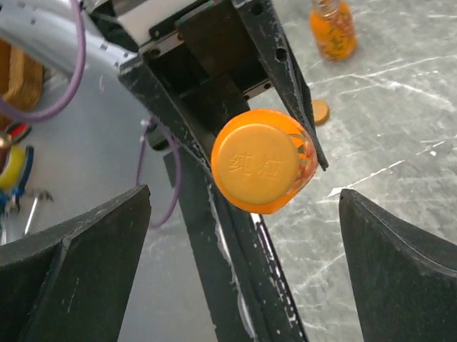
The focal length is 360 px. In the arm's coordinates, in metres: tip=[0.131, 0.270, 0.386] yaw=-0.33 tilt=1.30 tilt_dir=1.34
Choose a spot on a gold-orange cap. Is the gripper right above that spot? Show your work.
Gold-orange cap: pixel (256, 167)
Spot straight below the gripper: (355, 273)
Gap right in the picture ≈ 0.002 m
Gap up in the picture ≈ 0.016 m
Picture right, in the arm's axes = (cos(yaw), sin(yaw)) = (cos(-0.33), sin(-0.33)) = (0.946, -0.324)
Picture up, in the arm's axes = (-sin(yaw), cos(yaw)) = (0.324, 0.946)
Move = gap right · picture right + gap up · picture up = 0.002 · (0.946, -0.324) + 0.016 · (0.324, 0.946) = (0.007, 0.014) m
New position = tip + move = (0.131, 0.270) + (0.007, 0.014) = (0.138, 0.284) m
Distance to move = √(0.007² + 0.014²) = 0.016 m
Lined up (within 0.02 m)? 0.016 < 0.02, so yes
